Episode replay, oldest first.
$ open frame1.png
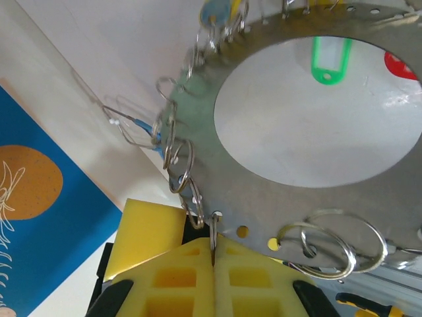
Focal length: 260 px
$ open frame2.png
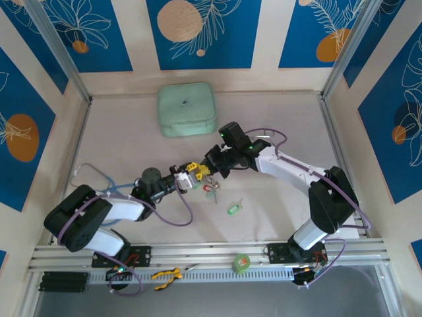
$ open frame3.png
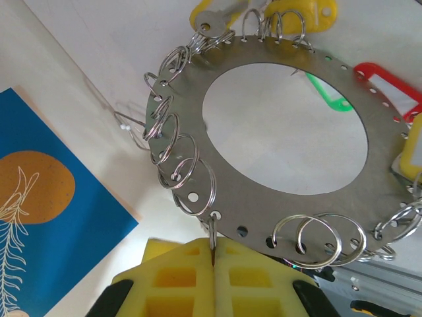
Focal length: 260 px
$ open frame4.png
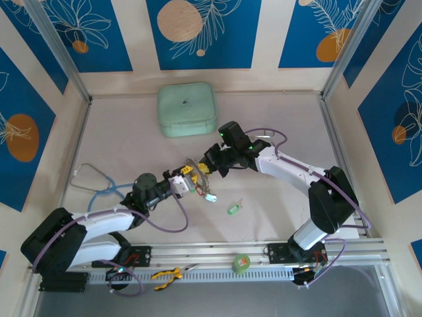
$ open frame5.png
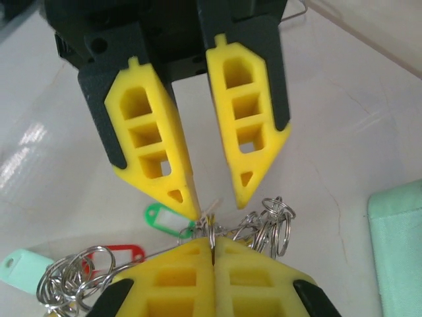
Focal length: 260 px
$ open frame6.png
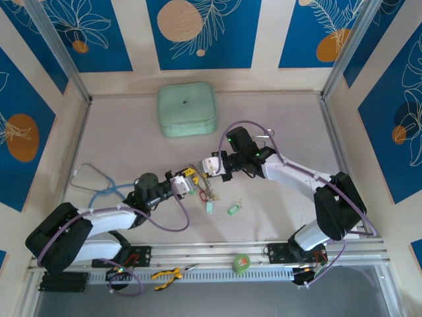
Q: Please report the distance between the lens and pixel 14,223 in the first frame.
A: 522 mm.
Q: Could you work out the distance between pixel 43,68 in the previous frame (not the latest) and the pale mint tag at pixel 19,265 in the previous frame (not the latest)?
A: 178 mm.
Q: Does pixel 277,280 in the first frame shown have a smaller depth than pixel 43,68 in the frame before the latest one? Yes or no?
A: Yes.
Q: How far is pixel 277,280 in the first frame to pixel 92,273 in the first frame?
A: 635 mm.
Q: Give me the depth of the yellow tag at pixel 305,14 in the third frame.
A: 159 mm.
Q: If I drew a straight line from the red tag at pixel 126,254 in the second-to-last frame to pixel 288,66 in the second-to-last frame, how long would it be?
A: 352 mm.
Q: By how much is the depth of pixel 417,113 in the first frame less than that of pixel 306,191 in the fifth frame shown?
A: 163 mm.
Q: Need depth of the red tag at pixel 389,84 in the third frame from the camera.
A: 156 mm.
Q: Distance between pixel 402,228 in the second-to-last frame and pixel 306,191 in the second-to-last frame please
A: 112 mm.
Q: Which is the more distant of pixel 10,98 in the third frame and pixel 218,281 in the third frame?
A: Pixel 10,98 in the third frame.
